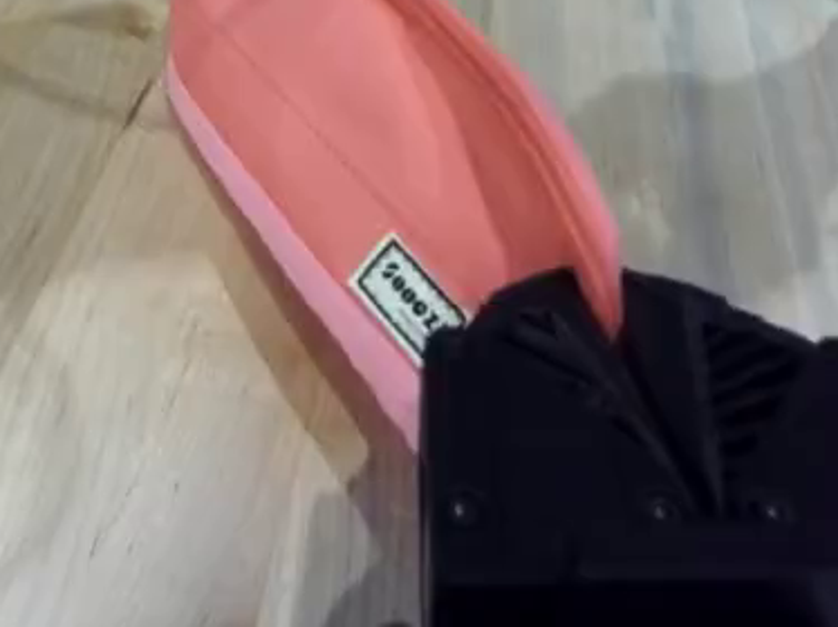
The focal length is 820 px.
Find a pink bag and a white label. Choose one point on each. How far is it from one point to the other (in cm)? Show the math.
Pink bag: at (390, 153), depth ≈ 20.9 cm
White label: at (399, 292), depth ≈ 20.6 cm
Difference across the image ≈ 3.5 cm
Depth difference = 20.9 - 20.6 = 0.3 cm
Distance = sqrt(difference across the image^2 + depth difference^2) = sqrt(3.5^2 + 0.3^2) = 3.5 cm
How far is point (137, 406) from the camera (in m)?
0.246
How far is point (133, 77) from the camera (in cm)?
32.6
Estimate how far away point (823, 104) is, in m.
0.426
